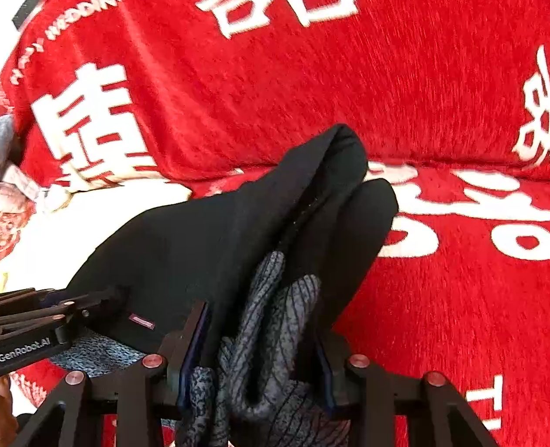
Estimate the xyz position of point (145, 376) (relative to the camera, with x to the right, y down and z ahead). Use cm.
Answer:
(-3.7, 4.5, 6.2)

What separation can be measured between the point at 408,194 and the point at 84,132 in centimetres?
61.2

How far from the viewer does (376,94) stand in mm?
290

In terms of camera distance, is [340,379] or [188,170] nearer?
[340,379]

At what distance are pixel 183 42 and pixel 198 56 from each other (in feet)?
0.128

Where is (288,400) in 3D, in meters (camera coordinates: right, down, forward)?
(0.006, 0.060, 0.077)

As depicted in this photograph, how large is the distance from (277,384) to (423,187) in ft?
1.107

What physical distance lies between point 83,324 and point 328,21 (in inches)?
15.25

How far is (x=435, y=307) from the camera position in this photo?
8.19 inches

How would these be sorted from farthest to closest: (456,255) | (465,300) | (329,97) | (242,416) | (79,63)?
(79,63), (329,97), (456,255), (465,300), (242,416)

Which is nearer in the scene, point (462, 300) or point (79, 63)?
point (462, 300)

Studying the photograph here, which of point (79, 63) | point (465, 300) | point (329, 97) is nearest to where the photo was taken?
point (465, 300)

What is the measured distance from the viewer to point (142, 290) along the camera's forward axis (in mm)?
186

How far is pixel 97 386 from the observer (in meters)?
0.059

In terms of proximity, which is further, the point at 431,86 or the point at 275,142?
the point at 275,142

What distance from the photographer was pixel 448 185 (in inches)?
12.41

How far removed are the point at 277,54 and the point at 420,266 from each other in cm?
30.0

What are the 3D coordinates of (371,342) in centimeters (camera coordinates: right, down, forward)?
(8.5, 10.0, 20.5)

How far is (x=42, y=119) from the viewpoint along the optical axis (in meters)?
0.423

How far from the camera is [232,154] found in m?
0.419

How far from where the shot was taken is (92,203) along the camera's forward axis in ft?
1.662

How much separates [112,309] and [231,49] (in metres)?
0.342

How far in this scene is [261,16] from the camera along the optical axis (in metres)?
0.274
